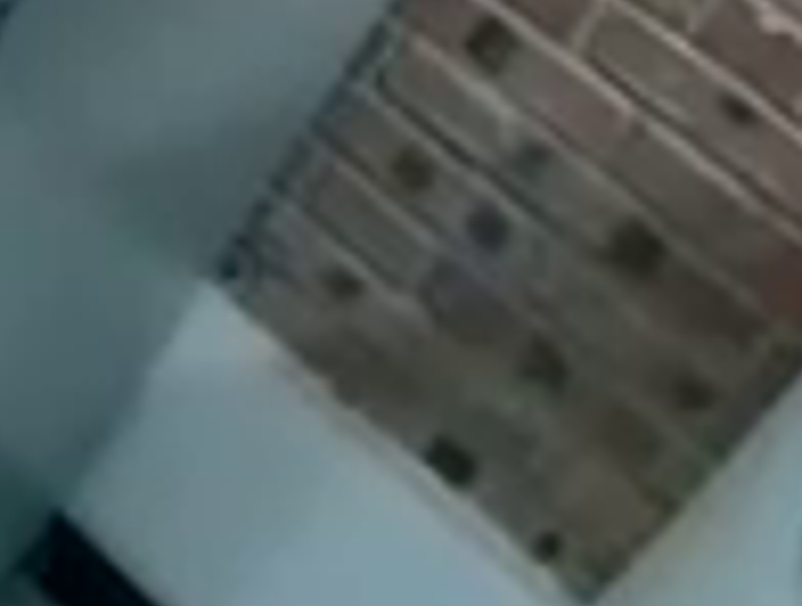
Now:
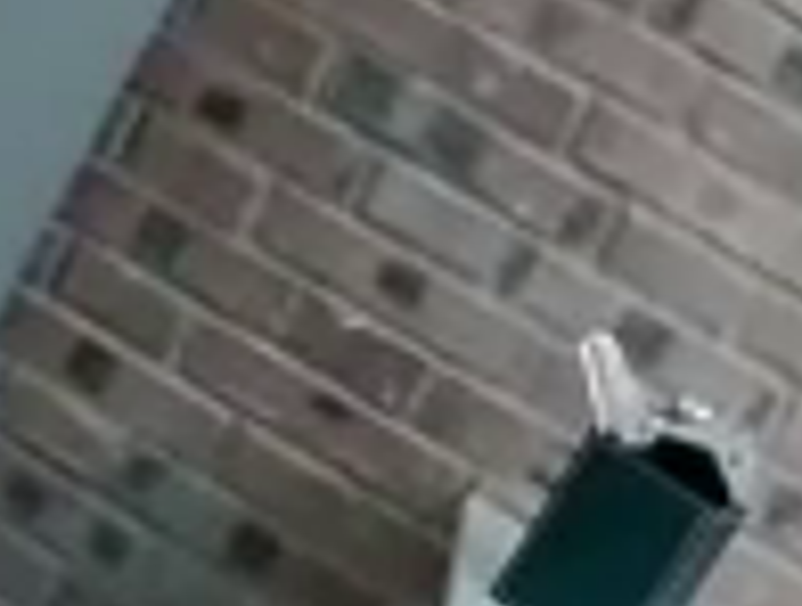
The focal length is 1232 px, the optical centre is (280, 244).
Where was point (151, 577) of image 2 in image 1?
[529, 267]
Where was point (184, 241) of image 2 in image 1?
out of view
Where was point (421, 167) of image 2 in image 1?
out of view
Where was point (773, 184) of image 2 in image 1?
out of view
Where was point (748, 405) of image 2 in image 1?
out of view
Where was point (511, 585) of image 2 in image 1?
out of view
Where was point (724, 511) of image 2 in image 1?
out of view
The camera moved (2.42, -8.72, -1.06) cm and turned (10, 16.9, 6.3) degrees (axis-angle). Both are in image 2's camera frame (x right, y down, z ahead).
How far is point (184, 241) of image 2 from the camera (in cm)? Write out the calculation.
Match in image 1: out of view, so can't triangulate
Depth ≈ 96.6 cm
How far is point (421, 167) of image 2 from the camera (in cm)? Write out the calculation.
Match in image 1: out of view, so can't triangulate
Depth ≈ 93.8 cm
